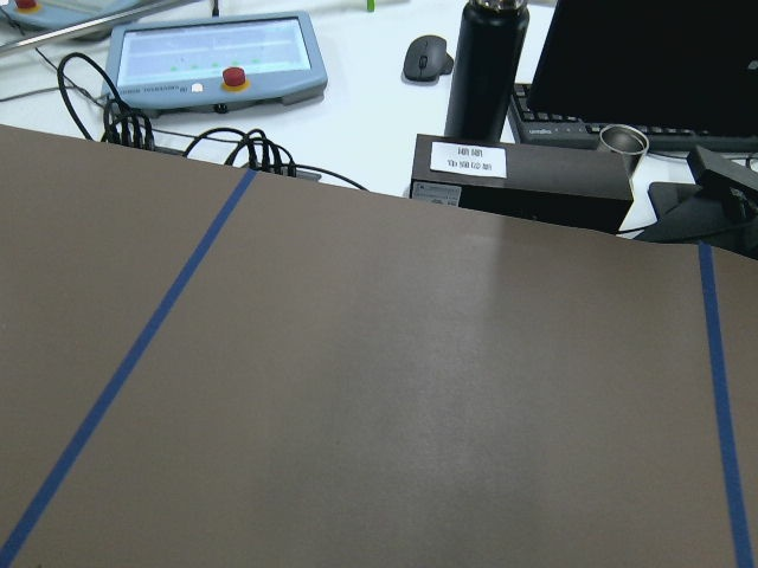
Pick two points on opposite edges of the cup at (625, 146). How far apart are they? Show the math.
Actual size ≈ 5.9 cm
Endpoints: (604, 128), (640, 159)
Apparent size = √((640 − 604)² + (159 − 128)²) = 48 px
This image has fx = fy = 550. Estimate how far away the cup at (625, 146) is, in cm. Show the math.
Depth = focal length × actual size ÷ apparent size = 550 × 5.9 ÷ 48 = 67.6 cm
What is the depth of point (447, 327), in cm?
40.4
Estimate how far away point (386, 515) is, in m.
0.319
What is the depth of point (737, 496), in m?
0.332
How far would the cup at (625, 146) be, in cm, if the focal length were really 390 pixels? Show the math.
Depth = focal length × actual size ÷ apparent size = 390 × 5.9 ÷ 48 = 47.9 cm
